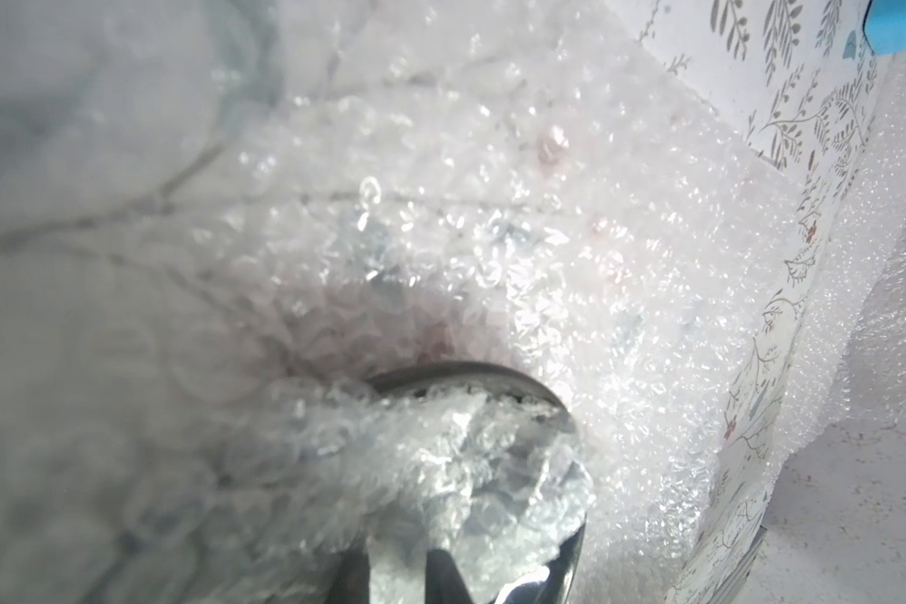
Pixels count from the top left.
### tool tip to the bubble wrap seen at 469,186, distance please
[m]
around 0.081 meters

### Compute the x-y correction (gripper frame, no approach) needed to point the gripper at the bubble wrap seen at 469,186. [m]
right: 0.011 meters, up: 0.077 meters

